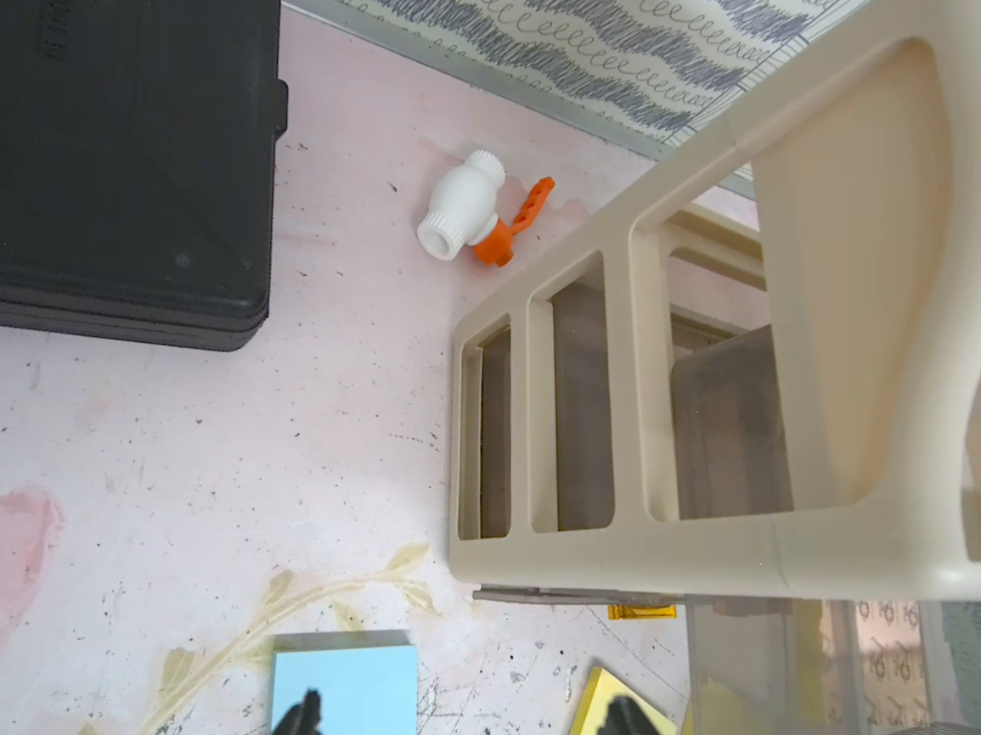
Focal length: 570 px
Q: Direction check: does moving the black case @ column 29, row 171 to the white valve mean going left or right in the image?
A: right
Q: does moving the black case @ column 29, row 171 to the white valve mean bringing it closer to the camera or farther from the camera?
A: farther
